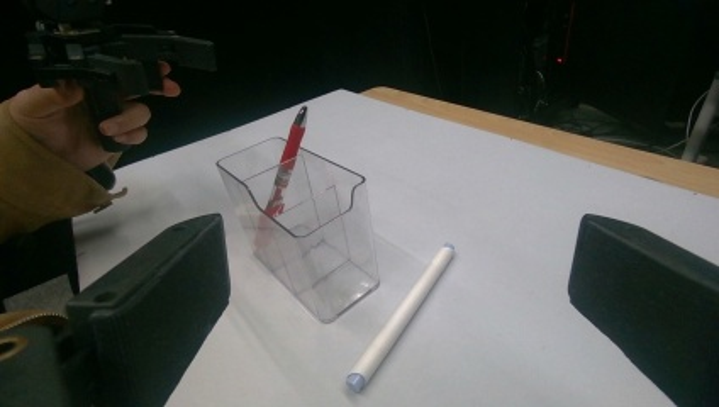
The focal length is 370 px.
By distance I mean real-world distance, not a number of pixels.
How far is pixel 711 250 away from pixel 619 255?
318mm

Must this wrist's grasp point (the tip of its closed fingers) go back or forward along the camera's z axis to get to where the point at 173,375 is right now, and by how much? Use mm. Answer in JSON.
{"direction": "back", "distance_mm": 46}

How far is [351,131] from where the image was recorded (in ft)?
1.925

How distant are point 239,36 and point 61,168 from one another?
93.7 cm

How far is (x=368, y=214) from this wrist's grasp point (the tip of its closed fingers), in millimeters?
152

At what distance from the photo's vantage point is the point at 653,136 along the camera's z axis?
1.629 m

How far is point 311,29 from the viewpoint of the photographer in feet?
4.240

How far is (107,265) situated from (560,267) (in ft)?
1.406

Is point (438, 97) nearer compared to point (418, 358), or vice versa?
point (418, 358)

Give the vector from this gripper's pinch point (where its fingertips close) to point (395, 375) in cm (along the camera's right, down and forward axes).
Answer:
(1.5, 10.6, 12.7)

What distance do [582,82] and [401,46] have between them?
1.046m

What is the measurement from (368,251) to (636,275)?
0.218m

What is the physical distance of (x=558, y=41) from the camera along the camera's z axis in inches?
75.76

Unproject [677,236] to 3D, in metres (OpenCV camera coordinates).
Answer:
(0.267, 0.028, 0.307)

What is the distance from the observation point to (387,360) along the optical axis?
0.819 ft

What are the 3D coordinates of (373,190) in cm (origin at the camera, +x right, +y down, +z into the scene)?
(1.7, -1.5, 43.1)

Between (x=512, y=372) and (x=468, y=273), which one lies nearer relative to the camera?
(x=512, y=372)

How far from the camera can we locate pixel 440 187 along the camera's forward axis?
419mm

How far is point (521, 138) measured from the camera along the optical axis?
1.742 ft

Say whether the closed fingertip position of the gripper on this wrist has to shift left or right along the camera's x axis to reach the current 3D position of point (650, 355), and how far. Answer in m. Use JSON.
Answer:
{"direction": "right", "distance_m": 0.045}

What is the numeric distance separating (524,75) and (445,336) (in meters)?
1.823

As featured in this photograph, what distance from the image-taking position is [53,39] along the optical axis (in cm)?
29.0

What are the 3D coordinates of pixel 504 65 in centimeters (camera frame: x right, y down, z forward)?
(63.3, -60.2, 160.1)

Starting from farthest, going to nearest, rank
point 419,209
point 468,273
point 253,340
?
point 419,209
point 468,273
point 253,340

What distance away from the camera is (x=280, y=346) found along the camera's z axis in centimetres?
26.9

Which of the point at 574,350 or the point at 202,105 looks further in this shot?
the point at 202,105

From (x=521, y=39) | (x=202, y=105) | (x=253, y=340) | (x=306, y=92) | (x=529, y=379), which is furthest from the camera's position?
(x=521, y=39)
